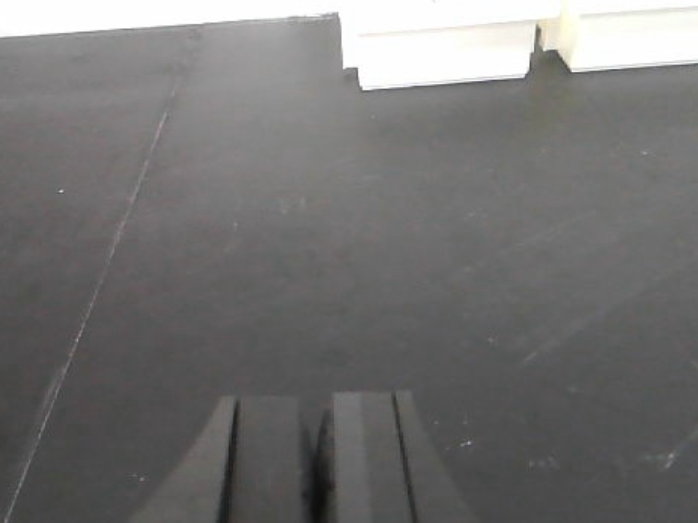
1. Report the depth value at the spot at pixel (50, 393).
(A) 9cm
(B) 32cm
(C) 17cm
B
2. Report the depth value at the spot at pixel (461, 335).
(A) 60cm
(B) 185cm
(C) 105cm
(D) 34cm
D
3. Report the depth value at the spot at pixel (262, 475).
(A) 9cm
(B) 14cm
A
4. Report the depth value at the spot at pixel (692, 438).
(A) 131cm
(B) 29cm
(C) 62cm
B
